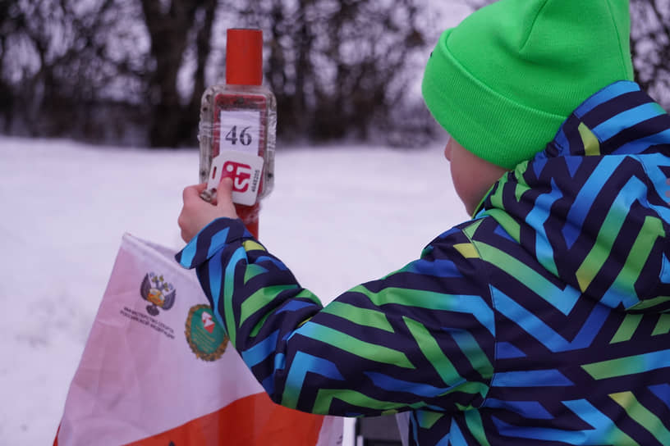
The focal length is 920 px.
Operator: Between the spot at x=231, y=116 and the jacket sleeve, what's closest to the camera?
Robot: The jacket sleeve
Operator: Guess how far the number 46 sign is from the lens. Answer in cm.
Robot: Approx. 100.6 cm
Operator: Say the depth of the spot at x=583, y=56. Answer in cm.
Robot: Approx. 87.5 cm
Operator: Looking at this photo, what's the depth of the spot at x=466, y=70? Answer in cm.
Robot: Approx. 92.1 cm
